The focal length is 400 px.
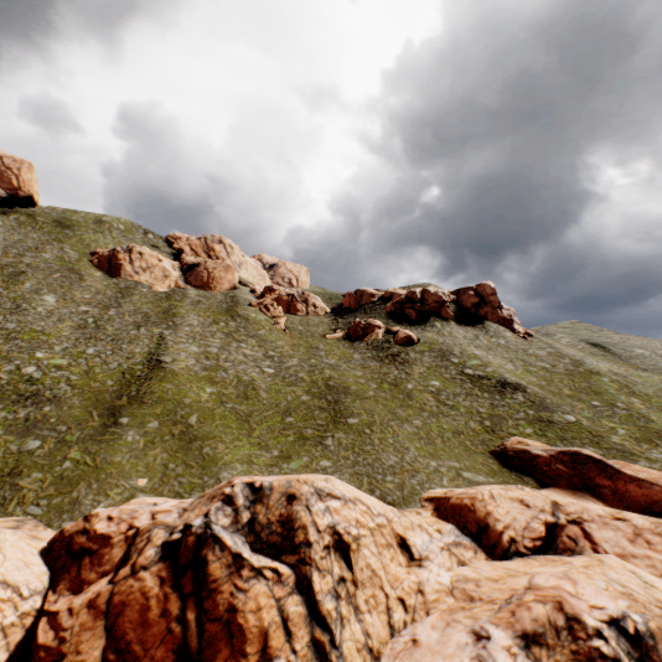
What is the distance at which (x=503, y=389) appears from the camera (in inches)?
1849

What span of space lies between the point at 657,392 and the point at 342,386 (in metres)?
40.7

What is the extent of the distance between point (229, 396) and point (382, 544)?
1005 inches

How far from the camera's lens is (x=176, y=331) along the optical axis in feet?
176

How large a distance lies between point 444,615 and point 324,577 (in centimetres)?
639

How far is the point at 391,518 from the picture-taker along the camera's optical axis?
77.6ft

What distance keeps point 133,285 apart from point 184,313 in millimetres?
13581

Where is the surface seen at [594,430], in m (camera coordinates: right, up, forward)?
(26.66, -10.14, 39.58)

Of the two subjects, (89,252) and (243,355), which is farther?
(89,252)

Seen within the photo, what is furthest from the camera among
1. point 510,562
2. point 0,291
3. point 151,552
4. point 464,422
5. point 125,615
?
point 0,291

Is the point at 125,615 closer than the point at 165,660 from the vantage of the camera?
No

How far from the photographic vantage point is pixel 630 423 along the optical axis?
41.1 m

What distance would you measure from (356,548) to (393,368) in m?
33.7

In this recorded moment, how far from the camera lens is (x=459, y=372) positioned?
51157mm

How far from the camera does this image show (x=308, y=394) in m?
44.7

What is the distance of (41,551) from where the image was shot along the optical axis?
20257 millimetres

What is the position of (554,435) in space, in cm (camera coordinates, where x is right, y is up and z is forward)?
(2223, -1044, 3890)

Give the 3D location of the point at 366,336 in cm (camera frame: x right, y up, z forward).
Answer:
(559, -95, 6191)

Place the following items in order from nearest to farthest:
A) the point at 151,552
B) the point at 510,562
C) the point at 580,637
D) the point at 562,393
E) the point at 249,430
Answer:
the point at 580,637, the point at 151,552, the point at 510,562, the point at 249,430, the point at 562,393

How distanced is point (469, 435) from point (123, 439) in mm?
31612

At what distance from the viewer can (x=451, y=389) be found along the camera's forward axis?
47274 mm

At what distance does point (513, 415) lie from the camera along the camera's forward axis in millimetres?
42389
